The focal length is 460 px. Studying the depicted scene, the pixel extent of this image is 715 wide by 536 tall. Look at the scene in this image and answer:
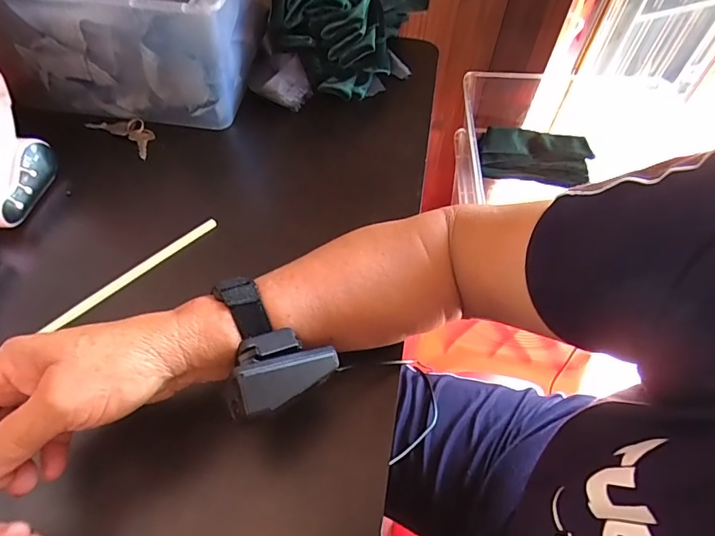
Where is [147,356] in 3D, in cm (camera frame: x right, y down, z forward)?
(-11.5, 4.8, 25.0)

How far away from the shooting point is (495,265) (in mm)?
300

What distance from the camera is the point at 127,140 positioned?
1.604 feet

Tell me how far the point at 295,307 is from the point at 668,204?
0.695 ft

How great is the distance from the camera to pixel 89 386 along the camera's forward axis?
0.753 feet

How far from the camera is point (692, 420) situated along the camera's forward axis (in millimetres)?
188

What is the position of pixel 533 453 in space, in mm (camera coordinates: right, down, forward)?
(154, 161, 398)

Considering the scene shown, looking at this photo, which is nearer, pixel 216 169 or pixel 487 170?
pixel 216 169

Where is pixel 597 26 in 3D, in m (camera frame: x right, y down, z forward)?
(0.344, -0.347, 0.656)

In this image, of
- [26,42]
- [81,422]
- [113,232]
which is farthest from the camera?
[113,232]

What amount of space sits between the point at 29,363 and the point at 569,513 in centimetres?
28.1

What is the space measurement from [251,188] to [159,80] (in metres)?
0.137

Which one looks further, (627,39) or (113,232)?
(627,39)

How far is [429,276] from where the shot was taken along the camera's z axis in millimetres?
318

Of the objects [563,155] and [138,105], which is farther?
[563,155]

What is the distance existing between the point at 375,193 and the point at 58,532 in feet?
1.260

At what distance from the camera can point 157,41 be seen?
421 mm

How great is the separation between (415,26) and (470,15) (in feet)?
0.610

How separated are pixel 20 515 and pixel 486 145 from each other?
0.695m

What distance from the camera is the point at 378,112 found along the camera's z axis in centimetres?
54.6

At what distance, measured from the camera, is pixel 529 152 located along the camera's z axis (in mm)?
716

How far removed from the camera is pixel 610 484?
7.91 inches

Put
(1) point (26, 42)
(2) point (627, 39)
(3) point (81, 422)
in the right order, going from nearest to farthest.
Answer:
(3) point (81, 422) < (1) point (26, 42) < (2) point (627, 39)
